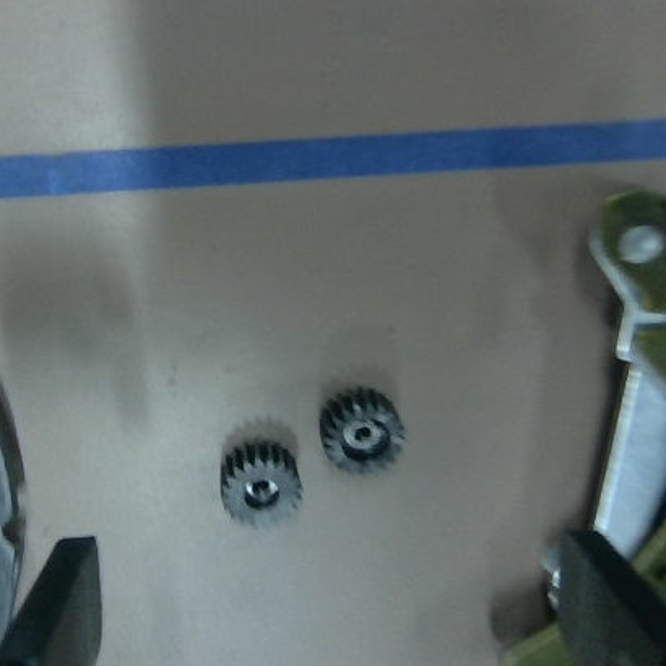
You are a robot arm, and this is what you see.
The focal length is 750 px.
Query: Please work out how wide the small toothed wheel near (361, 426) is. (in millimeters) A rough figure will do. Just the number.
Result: 21
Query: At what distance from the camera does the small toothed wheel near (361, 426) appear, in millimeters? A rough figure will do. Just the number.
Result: 200
